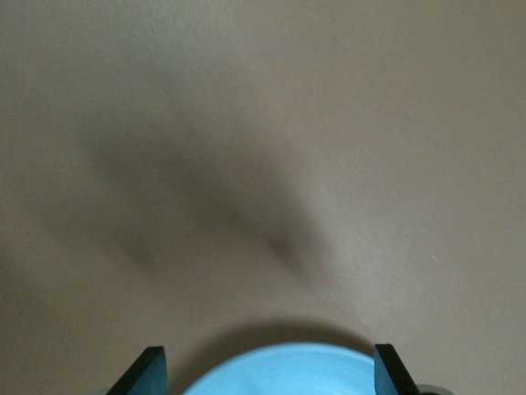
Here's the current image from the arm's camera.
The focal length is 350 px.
**Question:** What forward distance along the gripper's pointing direction separates the fingertips from the blue plate seen at (284, 394)?
a: 15 millimetres b: 66 millimetres c: 32 millimetres
**Answer:** b

**Question:** How should I move — left/right, up/down — so the gripper aims at the blue plate seen at (284, 394)?
a: 5 millimetres to the right and 65 millimetres down b: 5 millimetres to the right and 65 millimetres up
**Answer:** a

